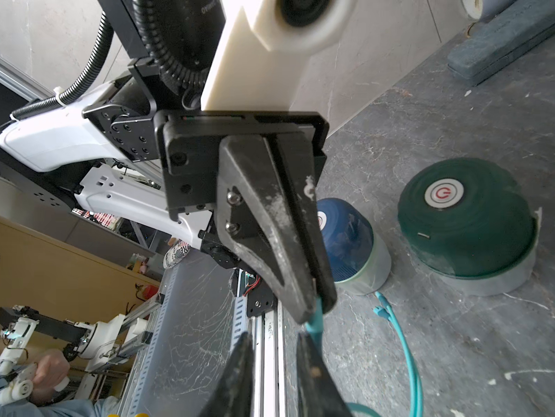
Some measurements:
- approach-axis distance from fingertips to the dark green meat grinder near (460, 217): 8.9 cm
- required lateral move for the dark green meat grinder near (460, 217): Right
